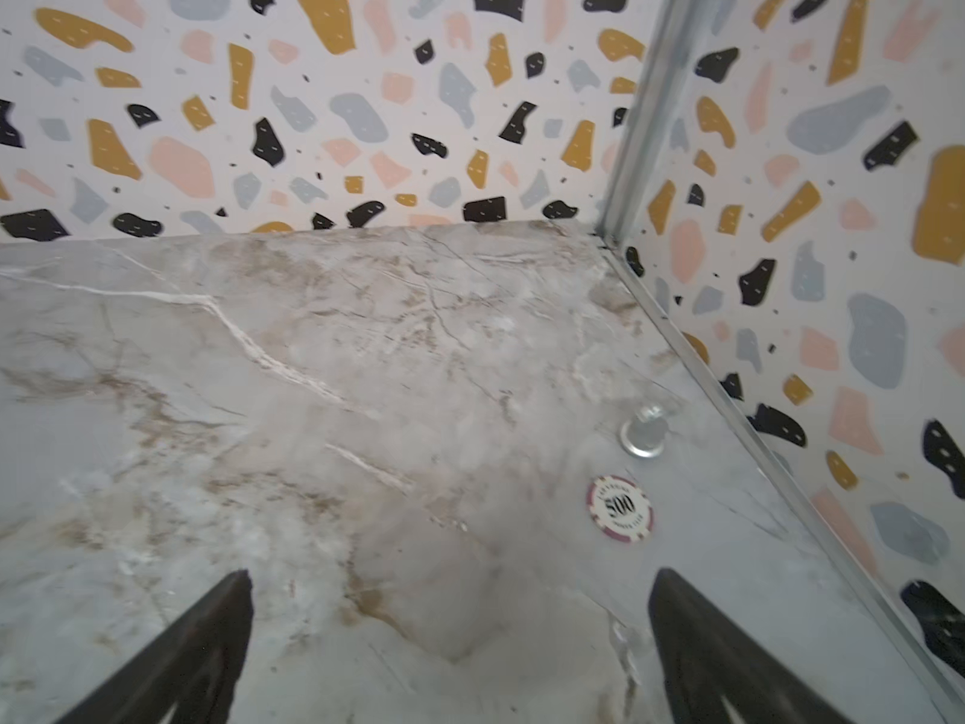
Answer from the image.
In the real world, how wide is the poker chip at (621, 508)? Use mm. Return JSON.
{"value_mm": 42}
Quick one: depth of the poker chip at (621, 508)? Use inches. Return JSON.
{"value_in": 10.0}
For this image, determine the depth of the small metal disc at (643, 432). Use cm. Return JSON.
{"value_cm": 26.3}
